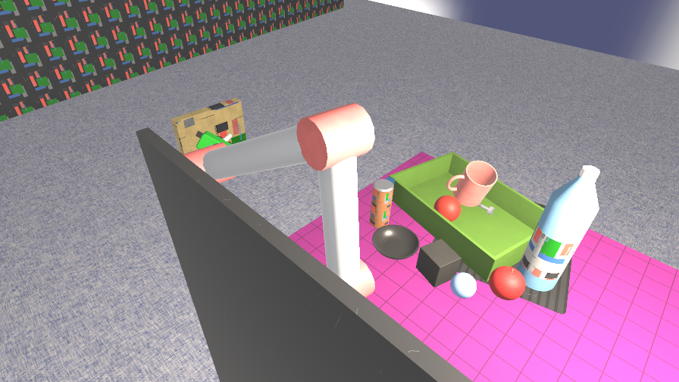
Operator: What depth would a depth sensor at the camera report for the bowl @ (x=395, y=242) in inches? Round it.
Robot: 39 inches.
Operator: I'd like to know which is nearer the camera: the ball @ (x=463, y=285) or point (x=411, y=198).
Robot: The ball @ (x=463, y=285).
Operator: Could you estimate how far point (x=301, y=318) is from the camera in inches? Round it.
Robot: 18 inches.
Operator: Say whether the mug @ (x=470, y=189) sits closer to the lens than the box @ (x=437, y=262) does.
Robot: No.
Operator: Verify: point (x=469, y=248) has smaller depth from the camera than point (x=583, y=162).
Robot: Yes.
